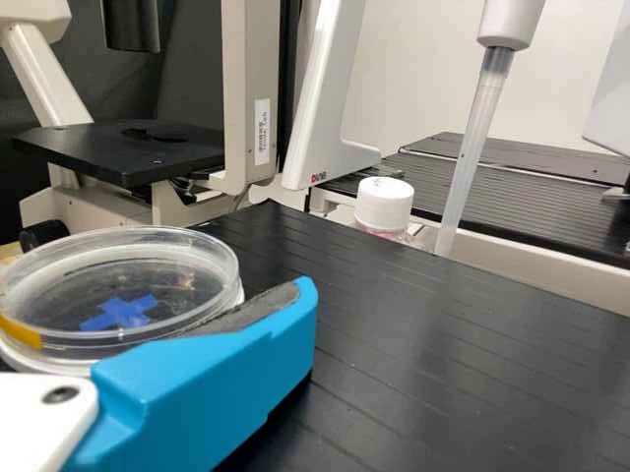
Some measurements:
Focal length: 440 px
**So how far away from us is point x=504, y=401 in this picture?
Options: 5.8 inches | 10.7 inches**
5.8 inches

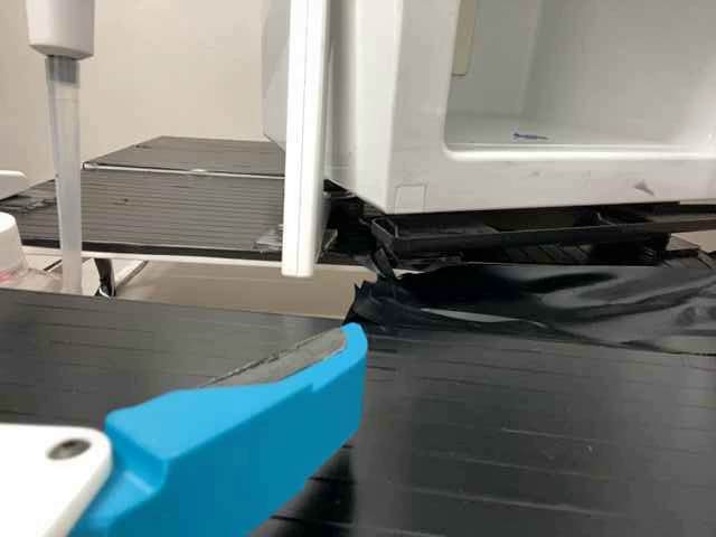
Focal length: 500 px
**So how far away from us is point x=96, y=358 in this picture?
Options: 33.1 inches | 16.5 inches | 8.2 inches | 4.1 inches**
8.2 inches

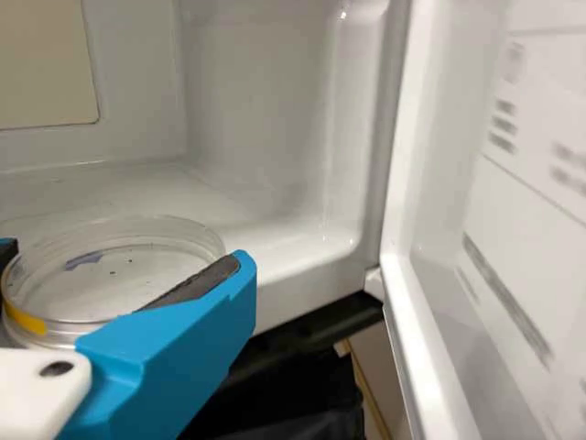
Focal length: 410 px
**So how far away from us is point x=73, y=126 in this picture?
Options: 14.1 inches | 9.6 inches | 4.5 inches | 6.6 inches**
14.1 inches

